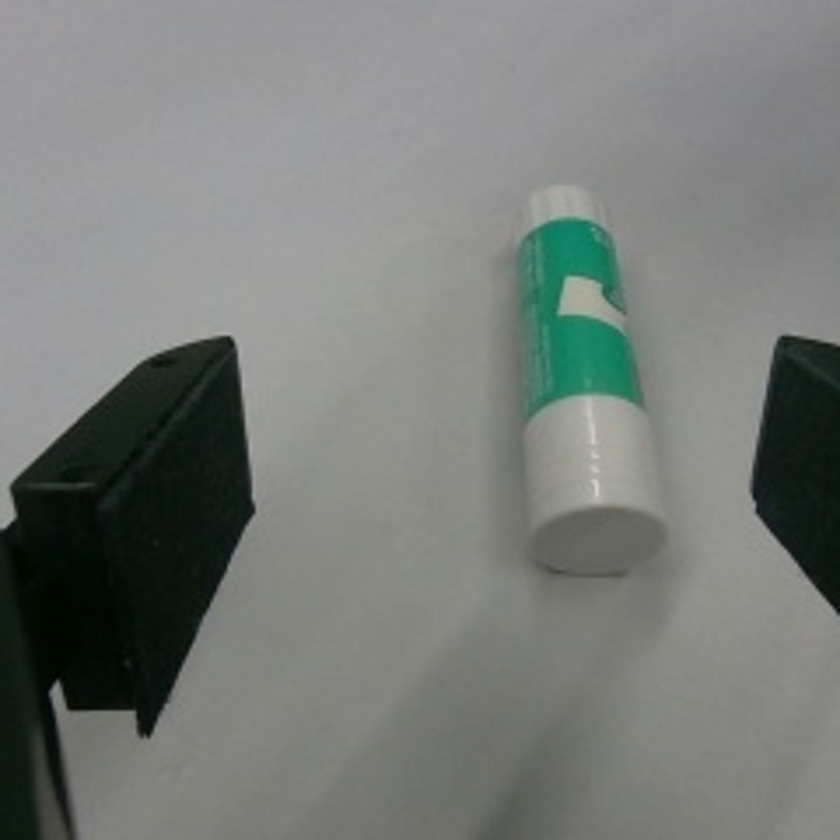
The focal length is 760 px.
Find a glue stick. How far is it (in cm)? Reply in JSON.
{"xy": [596, 519], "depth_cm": 13.6}
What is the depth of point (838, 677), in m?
0.136
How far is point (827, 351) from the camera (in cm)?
9.8
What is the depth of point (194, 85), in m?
0.270
